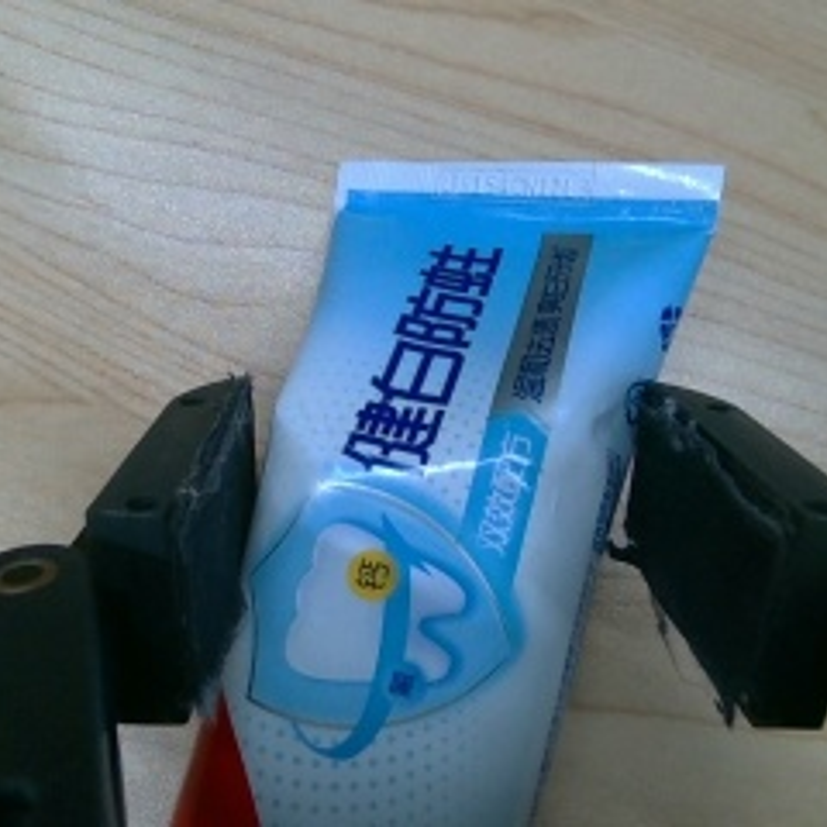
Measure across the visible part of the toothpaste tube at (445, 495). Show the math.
Physical size: about 4.3 cm
Edge pixels: (269, 449), (605, 538)
Size in the image = sqrt((605 - 269)^2 + (538 - 449)^2) = 348 px
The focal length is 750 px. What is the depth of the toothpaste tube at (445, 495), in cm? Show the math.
Distance from the camera = focal length * physical size / size in the image = 750 * 4.3 / 348 = 9.3 cm
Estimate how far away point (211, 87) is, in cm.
12.6
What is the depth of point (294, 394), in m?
0.097
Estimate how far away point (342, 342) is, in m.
0.101
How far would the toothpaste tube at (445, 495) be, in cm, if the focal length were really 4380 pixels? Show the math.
Distance from the camera = focal length * physical size / size in the image = 4380 * 4.3 / 348 = 54.1 cm
